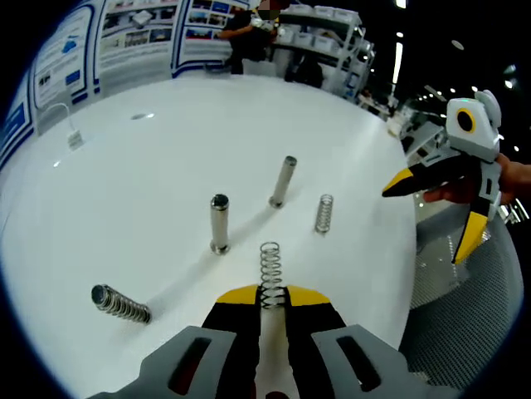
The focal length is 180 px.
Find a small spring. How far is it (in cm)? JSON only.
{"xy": [271, 293], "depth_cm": 11.4}
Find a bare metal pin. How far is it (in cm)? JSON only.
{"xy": [290, 162], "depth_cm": 15.2}
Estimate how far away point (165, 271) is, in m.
0.115
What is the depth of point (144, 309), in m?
0.086
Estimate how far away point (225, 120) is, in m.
0.327
